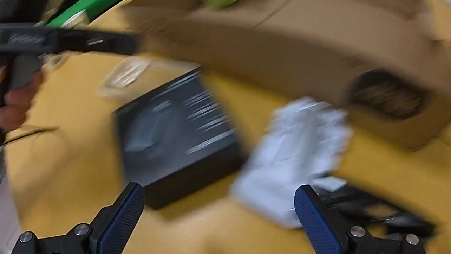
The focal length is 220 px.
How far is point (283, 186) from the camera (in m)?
0.16
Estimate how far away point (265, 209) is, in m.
0.15
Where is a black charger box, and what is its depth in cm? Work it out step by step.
Position in the image: (178, 140)
Opposite edges: (123, 165), (226, 114)
Apparent size = √((226 − 123)² + (165 − 114)²) = 115 px
Real size ≈ 9.8 cm
Distance = focal length × real size / apparent size = 220 × 9.8 / 115 = 18.7 cm
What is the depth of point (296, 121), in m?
0.18
